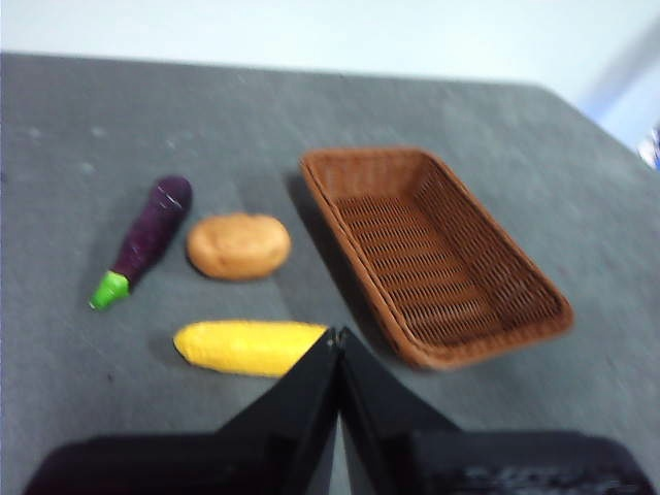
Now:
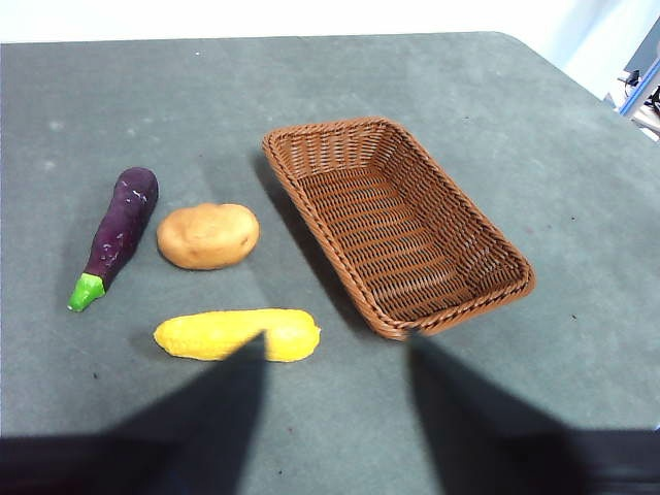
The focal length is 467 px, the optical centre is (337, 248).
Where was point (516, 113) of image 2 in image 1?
[550, 159]
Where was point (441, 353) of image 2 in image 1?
on the gripper
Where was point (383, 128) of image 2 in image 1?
[420, 159]
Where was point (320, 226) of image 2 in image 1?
[353, 246]
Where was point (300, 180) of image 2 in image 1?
[335, 201]
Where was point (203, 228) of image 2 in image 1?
[235, 237]
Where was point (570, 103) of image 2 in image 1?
[605, 153]
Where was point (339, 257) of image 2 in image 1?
[371, 278]
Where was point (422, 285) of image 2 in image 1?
[452, 313]
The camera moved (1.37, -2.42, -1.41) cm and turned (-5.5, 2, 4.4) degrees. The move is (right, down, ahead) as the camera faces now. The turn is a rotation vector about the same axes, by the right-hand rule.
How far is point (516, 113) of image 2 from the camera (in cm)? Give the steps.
Match in image 1: (550, 159)
Lens distortion: small
With the camera's turn undone = (550, 159) rotated by (5.5, -2, -4.4) degrees = (526, 97)
Parallax in y = 97 - 113 = -16 px
Pixels from centre = 97 - 248 = -151 px
Depth = (focal length * move down - pixels from centre * move ahead) / parallax = (467 * (-2.42) - (-151) * (-1.41)) / (-16) = (-1130.14 - 212.91) / (-16) = -1343.05 / (-16) = 83.9 cm
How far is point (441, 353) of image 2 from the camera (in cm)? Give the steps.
Match in image 1: it moves with the camera, so can't triangulate
Depth ~ 11.3 cm
